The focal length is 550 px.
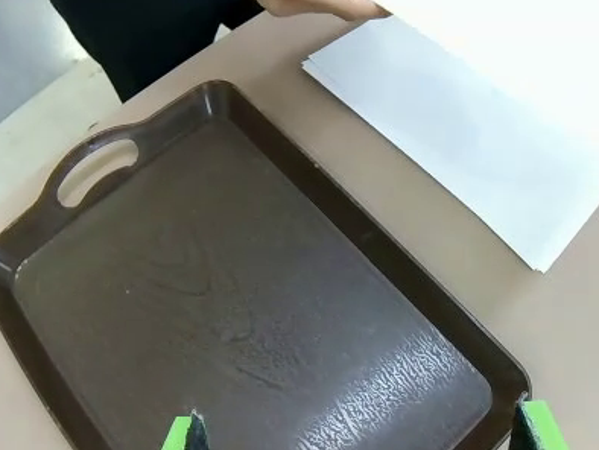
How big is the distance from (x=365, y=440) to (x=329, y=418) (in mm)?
31

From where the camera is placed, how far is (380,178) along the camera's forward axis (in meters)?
0.471

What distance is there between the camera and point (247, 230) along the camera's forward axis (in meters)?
0.450

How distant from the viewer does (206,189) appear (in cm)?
46.7

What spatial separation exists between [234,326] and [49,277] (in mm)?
170

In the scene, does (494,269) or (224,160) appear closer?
(494,269)

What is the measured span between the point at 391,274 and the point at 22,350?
0.302 m

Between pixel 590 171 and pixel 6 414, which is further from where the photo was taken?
pixel 590 171

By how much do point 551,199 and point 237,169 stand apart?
0.922 ft

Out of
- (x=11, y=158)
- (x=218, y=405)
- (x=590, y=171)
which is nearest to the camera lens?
(x=218, y=405)

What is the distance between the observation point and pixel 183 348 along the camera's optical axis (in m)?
0.410

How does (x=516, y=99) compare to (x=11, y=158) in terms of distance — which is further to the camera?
(x=11, y=158)

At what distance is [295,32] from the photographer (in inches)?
21.54

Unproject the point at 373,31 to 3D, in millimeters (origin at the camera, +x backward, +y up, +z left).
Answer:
(-545, 202, -74)

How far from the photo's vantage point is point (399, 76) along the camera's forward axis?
0.519 metres

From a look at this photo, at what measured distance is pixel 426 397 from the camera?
38.8 cm

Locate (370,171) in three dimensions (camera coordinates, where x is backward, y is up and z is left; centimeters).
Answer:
(-47.5, 4.7, -6.1)

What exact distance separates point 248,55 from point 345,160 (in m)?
0.157

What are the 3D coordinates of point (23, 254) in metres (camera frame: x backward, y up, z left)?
(-0.445, -0.024, 0.245)

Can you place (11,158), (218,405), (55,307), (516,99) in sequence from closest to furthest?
(218,405), (55,307), (516,99), (11,158)

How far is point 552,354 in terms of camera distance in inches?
15.83

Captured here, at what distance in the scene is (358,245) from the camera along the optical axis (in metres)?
0.440

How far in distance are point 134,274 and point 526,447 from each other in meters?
0.374
